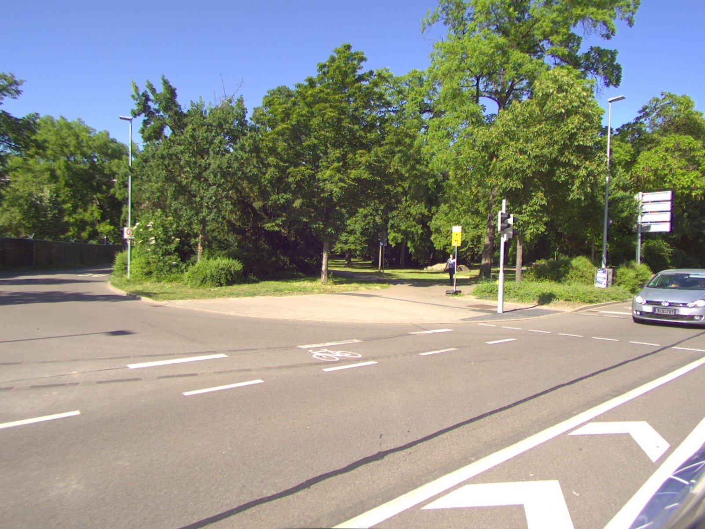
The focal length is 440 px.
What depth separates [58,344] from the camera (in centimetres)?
724

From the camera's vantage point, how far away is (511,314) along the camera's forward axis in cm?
1318

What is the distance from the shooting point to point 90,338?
781 centimetres

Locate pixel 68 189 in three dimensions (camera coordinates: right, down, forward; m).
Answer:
(-35.01, -8.82, 52.11)

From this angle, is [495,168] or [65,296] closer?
[65,296]

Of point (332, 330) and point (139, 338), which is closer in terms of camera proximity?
point (139, 338)

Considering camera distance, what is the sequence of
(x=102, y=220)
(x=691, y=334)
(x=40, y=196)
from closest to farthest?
1. (x=691, y=334)
2. (x=40, y=196)
3. (x=102, y=220)

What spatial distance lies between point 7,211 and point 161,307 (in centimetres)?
3963

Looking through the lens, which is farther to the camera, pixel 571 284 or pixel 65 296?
pixel 571 284

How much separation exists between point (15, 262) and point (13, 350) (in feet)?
102

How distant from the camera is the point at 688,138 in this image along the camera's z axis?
27927 mm

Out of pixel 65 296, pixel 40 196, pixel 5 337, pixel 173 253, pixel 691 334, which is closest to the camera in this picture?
pixel 5 337

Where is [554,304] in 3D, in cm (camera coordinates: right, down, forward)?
(720, 138, 1607)

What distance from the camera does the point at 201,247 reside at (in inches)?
894

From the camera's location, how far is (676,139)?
28.3 m

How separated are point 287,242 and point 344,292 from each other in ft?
43.4

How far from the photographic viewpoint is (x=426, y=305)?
587 inches

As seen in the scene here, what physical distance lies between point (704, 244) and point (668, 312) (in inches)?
1421

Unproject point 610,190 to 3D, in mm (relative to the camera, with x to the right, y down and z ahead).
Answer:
(13578, -3753, 23771)

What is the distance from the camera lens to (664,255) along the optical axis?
29.7m

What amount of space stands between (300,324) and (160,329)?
3.12m

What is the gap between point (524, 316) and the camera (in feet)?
42.4

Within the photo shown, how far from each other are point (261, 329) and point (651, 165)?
26765 millimetres
